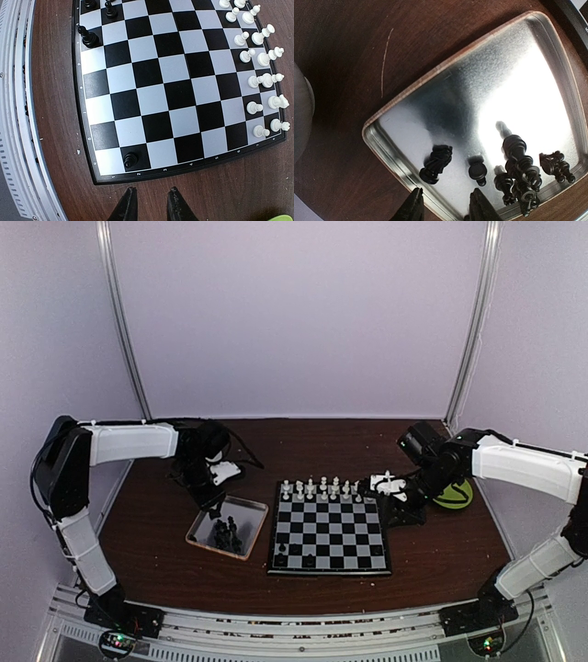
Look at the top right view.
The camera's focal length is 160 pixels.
### Should the jaws be shifted right to match up with the pawn at (477, 171)?
Yes

### Sideways, where's the silver metal tray at (432, 105) compared to the fingertips? A rough figure will do. Don't use digits.
One centimetre to the left

### I'm teleoperating. How do I nudge the gripper in its own frame to get to the black knight at (438, 163)? A rough figure will do. Don't use digits.
One centimetre to the left, zero centimetres up, three centimetres forward

### fingertips to the silver metal tray at (432, 105), forward component along the gripper's pointing direction only? A rough figure will do. Don't use digits.
Four centimetres

### Tell me whether the jaws would still fall short of the pawn at (477, 171) once pushed 1 centimetre along their axis.
Yes

### For the hand to aim right at the silver metal tray at (432, 105), up or down according to its camera?
Up

